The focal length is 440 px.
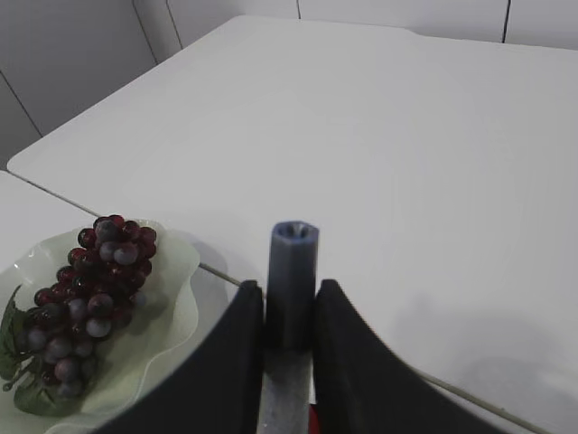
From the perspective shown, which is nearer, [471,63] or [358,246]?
[358,246]

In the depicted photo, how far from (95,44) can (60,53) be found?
93mm

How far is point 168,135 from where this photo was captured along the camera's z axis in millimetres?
676

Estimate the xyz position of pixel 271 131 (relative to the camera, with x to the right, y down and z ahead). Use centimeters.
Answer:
(-2.8, -9.8, 63.6)

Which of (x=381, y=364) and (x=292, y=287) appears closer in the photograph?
(x=381, y=364)

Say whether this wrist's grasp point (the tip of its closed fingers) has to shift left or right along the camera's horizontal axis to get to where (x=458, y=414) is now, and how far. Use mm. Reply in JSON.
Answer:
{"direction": "right", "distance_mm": 25}

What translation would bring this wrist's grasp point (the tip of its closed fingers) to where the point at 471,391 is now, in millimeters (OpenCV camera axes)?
(133, 114, 204)

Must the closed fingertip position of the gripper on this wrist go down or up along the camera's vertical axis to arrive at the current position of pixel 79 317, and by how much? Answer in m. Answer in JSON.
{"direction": "down", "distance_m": 0.068}

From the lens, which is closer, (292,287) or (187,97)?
(292,287)

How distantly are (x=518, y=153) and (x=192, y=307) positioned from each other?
39.8 cm

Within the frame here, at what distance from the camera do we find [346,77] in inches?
28.20

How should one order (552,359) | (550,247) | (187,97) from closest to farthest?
1. (552,359)
2. (550,247)
3. (187,97)

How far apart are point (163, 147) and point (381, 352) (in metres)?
0.61

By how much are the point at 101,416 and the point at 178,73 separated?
25.43 inches

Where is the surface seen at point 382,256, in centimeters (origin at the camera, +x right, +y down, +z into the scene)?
(8.9, 5.5, 43.3)

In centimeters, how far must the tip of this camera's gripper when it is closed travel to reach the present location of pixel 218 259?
35.6

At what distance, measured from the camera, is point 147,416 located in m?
0.06

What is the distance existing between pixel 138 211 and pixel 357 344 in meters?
0.51

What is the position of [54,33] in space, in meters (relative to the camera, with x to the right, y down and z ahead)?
(-0.549, -0.385, 1.038)

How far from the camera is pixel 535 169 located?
48.7 cm

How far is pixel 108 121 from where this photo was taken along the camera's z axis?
2.436ft

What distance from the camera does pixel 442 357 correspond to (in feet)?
1.14

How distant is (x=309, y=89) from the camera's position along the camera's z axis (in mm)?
707

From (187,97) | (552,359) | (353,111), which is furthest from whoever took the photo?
(187,97)

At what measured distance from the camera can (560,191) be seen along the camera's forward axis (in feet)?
1.50

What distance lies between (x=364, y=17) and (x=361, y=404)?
88.4 centimetres

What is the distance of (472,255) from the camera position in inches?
16.39
